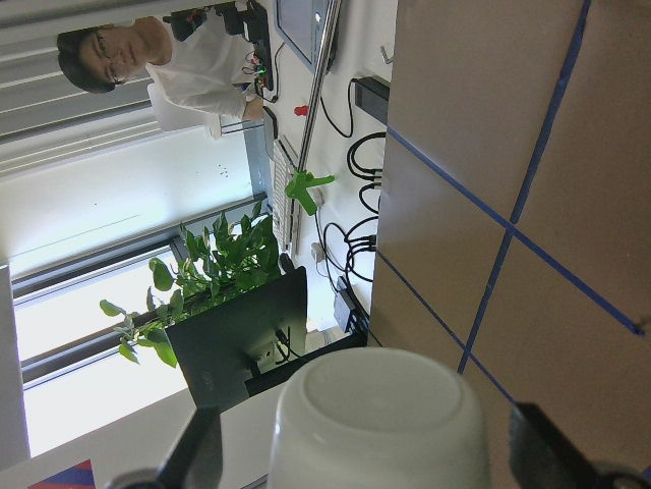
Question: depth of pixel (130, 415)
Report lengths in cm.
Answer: About 247.3 cm

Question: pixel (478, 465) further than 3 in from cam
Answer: Yep

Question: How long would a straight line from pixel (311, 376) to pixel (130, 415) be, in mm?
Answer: About 2692 mm

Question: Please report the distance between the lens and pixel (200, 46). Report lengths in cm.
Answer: About 144.6 cm

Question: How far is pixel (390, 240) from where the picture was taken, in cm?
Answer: About 77.1 cm

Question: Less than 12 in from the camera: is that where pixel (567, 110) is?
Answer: Nope

